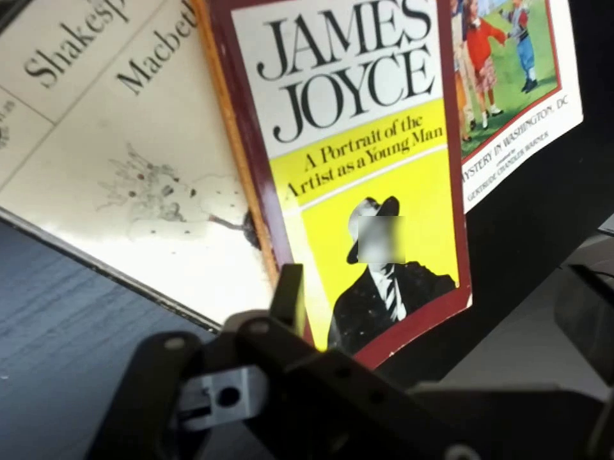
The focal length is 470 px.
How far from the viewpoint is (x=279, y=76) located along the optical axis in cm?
17.0

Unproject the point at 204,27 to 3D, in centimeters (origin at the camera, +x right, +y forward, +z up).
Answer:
(-3.4, 15.8, 6.7)

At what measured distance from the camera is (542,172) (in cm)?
32.5

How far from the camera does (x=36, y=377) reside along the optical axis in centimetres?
18.2

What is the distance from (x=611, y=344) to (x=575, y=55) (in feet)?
0.743

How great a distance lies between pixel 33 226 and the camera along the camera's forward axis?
156mm

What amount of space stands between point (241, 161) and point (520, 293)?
26.8 cm

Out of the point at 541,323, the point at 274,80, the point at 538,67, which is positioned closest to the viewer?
the point at 274,80

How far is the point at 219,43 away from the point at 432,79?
99 mm

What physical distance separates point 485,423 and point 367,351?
0.152 metres

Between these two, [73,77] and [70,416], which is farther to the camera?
[70,416]

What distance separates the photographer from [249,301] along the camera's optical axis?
0.206 metres

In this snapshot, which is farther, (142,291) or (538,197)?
(538,197)

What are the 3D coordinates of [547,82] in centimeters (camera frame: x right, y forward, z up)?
(14.6, 27.5, 9.0)

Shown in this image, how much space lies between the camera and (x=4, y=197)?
151mm

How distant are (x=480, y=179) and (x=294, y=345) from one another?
0.203 metres

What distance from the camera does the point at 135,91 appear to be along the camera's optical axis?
15.8cm

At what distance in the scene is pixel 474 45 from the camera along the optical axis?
0.239m

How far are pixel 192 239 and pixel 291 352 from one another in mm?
92

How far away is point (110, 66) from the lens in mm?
152

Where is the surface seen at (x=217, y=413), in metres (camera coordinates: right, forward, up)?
(-0.021, 0.115, -0.044)

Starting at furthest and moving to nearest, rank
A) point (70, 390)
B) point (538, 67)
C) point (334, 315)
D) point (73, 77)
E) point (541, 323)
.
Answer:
point (541, 323)
point (538, 67)
point (334, 315)
point (70, 390)
point (73, 77)

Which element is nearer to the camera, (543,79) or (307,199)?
(307,199)
